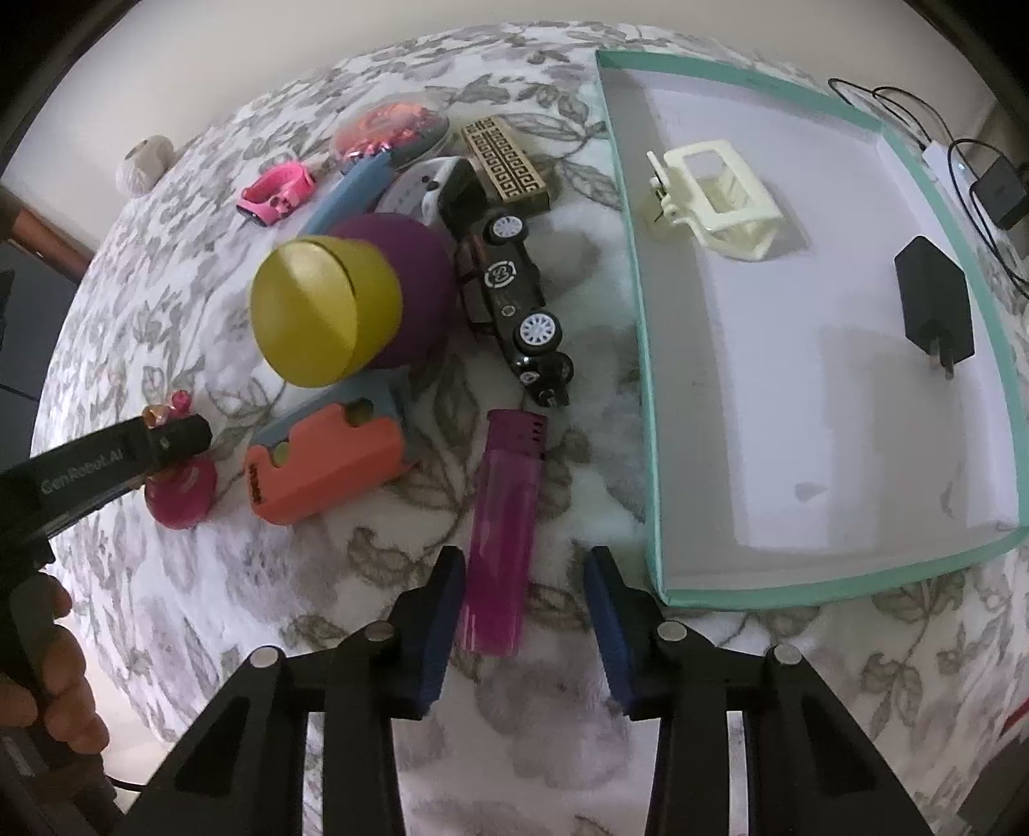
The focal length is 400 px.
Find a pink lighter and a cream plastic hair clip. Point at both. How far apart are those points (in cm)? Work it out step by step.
Pink lighter: at (516, 436), depth ≈ 12.2 cm
Cream plastic hair clip: at (745, 224), depth ≈ 10.8 cm
Gap in the image plane ≈ 11.2 cm
Depth gap = 12.2 - 10.8 = 1.4 cm
Total distance = √(gap in the image plane² + depth gap²) = √(11.2² + 1.4²) = 11.3 cm
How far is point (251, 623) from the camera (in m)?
0.14
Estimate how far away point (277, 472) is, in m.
0.12
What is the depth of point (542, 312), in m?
0.10
